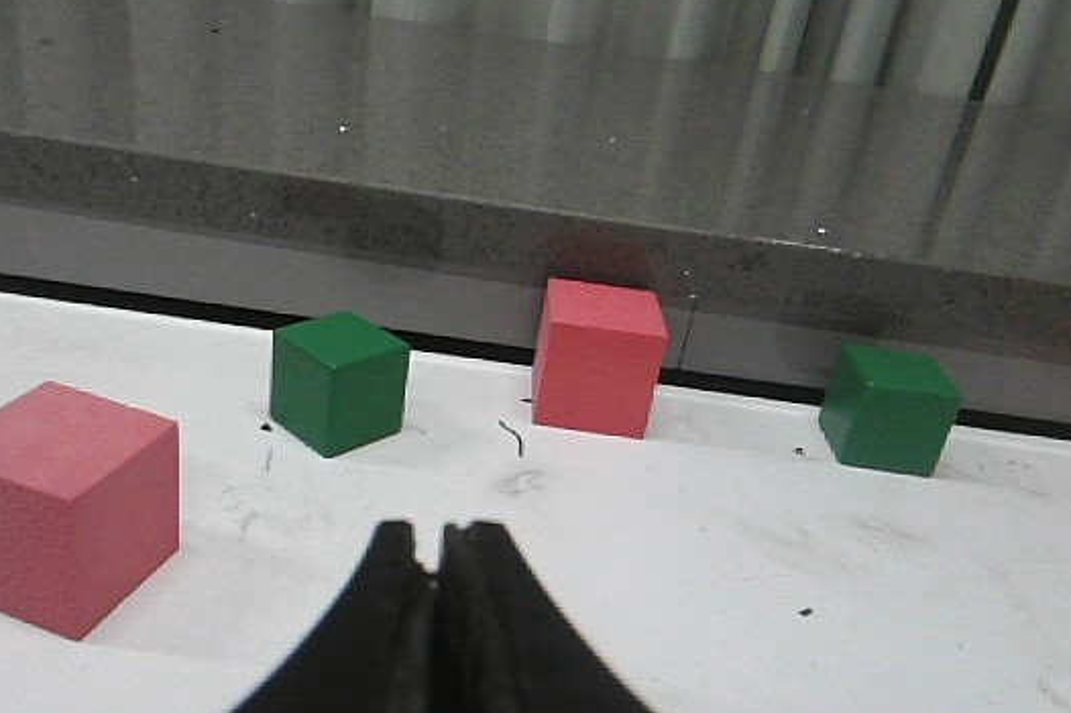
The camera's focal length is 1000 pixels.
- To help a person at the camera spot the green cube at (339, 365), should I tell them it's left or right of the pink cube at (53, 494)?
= right
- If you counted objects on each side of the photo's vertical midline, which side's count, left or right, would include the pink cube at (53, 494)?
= left
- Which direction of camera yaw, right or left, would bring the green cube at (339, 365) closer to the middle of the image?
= left
